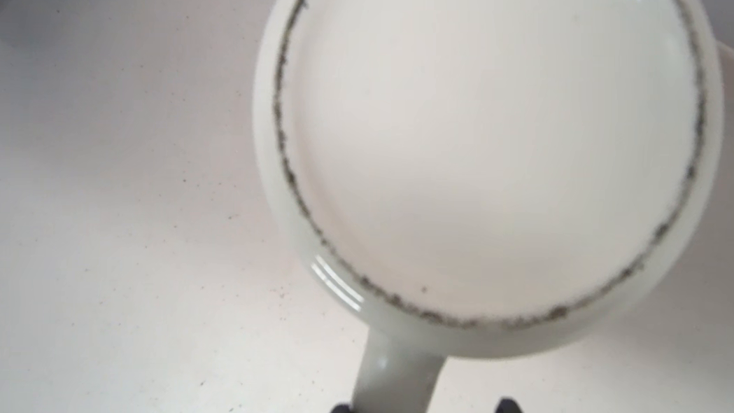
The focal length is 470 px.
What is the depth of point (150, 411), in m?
0.158
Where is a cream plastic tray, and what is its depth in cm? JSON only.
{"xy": [60, 346], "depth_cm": 16.0}
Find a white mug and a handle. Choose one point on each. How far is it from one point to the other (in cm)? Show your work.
White mug: pixel (489, 104), depth ≈ 7.6 cm
Handle: pixel (396, 379), depth ≈ 9.0 cm
Difference across the image ≈ 5.0 cm
Depth difference = 9.0 − 7.6 = 1.4 cm
Distance = √(difference across the image² + depth difference²) = √(5.0² + 1.4²) = 5.2 cm
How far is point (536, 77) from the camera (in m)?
0.076
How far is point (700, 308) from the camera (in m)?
0.150
